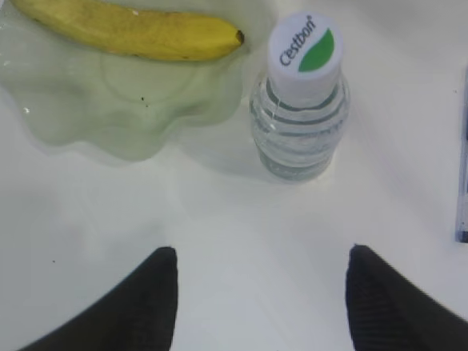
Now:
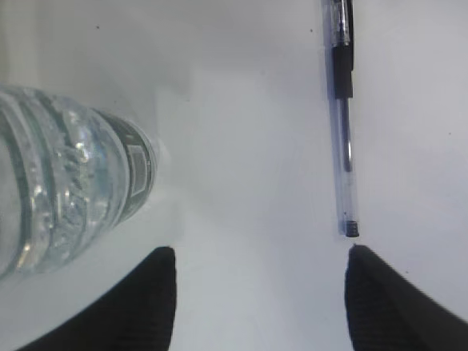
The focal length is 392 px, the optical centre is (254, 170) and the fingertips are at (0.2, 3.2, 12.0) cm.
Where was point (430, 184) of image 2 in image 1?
out of view
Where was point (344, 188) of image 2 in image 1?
[464, 205]
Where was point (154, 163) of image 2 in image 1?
[328, 160]
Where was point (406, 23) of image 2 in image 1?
out of view
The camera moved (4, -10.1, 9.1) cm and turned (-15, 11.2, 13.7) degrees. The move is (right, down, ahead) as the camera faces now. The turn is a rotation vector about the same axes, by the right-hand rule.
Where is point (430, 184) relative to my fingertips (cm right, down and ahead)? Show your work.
Same point in image 1: out of view, so can't triangulate
Depth by eye ≈ 24.8 cm
Right of the camera ≈ 11.0 cm
Down from the camera ≈ 0.8 cm
Offset = (right, down, depth) − fingertips = (11.0, 0.8, 24.8) − (0.2, 3.2, 12.0) = (10.8, -2.4, 12.8) cm
If I closed now, would that point be between the fingertips? no
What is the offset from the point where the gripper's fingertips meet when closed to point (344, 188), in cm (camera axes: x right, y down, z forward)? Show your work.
Same point in image 1: (464, 205)
Lens distortion: small
Without the rotation = (464, 205) rotated by (15, -11.2, -13.7) degrees = (368, 64)
Shift in y = 64 − 188 = -124 px
Pixels from centre = 64 − 170 = -106 px
Depth = (focal length × move down − pixels from centre × move ahead) / shift = (392 × (-10.1) − (-106) × 9.1) / (-124) = (-3959.2 − (-964.6)) / (-124) = -2994.6 / (-124) = 24.1 cm
Right of the camera = (x − centre x) × depth / focal length = (344 − 254) × 24.1 / 392 = 5.5 cm
Down from the camera = (y − centre y) × depth / focal length = (188 − 170) × 24.1 / 392 = 1.1 cm
Offset = (right, down, depth) − fingertips = (5.5, 1.1, 24.1) − (0.2, 3.2, 12.0) = (5.3, -2.1, 12.1) cm
If I closed now, would that point be between the fingertips? no
